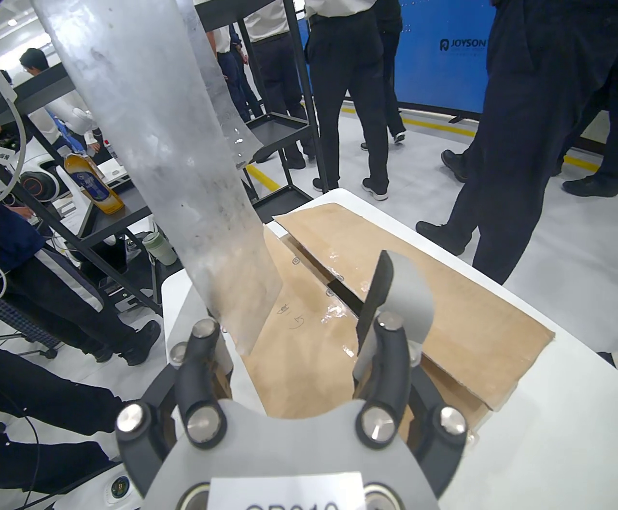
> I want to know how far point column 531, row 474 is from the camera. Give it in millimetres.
224
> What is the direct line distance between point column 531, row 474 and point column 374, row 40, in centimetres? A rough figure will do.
151
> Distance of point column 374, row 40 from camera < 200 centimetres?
Yes.
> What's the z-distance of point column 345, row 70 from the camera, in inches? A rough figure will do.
44
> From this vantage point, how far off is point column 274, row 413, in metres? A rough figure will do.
0.19
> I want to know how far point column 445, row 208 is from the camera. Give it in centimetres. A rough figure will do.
137
